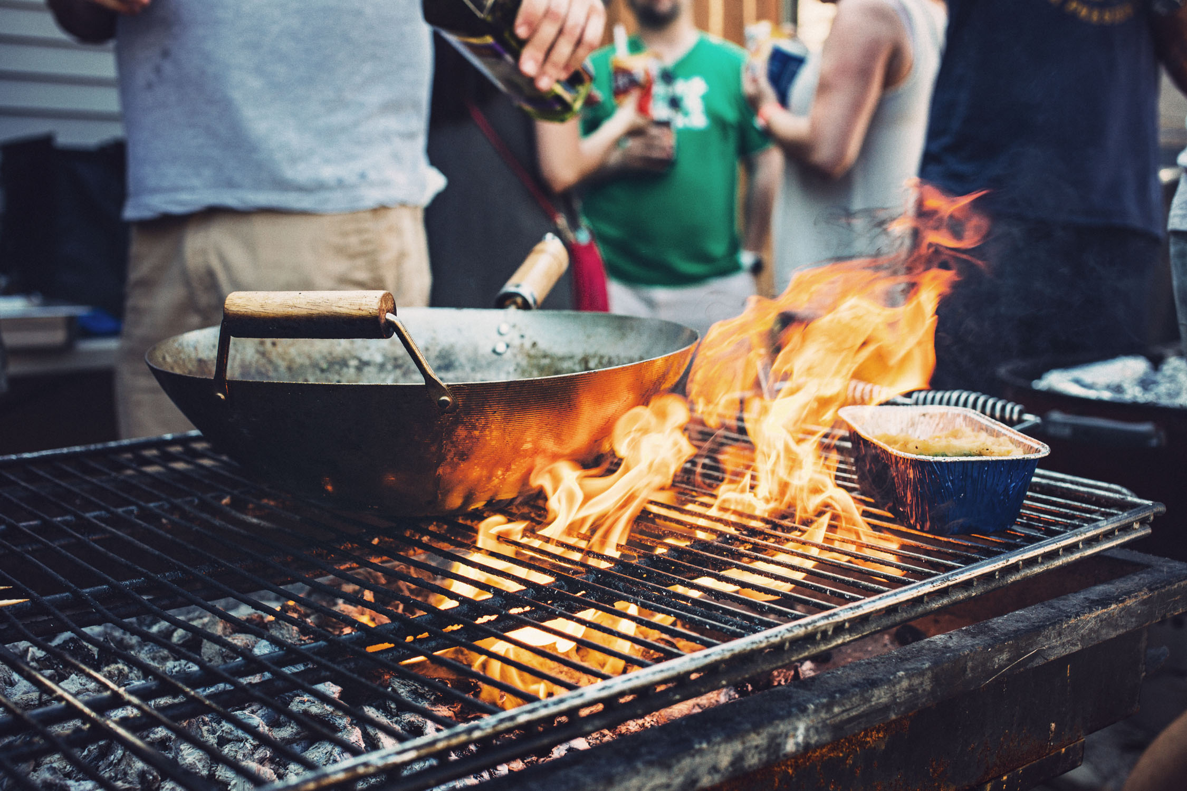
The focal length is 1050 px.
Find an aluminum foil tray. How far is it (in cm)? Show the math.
Pixel: (941, 475)
Endpoints: (851, 440), (1024, 494)
Size in pixels = √((1024 - 851)² + (494 - 440)²) = 181 px
Real size ≈ 13.3 cm
Depth = focal length × real size / size in pixels = 1050 × 13.3 / 181 = 77.2 cm
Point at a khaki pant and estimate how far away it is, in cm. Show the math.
Pixel: (248, 263)
Endpoints: (120, 339), (421, 211)
Size in pixels = √((421 - 120)² + (339 - 211)²) = 327 px
Real size ≈ 38.5 cm
Depth = focal length × real size / size in pixels = 1050 × 38.5 / 327 = 123.6 cm
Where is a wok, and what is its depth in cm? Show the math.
Pixel: (407, 404)
Endpoints: (170, 395), (682, 372)
Size in pixels = √((682 - 170)² + (395 - 372)²) = 513 px
Real size ≈ 36.7 cm
Depth = focal length × real size / size in pixels = 1050 × 36.7 / 513 = 75.1 cm
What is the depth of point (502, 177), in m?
1.63
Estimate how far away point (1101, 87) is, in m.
1.39
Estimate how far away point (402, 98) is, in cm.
123.1
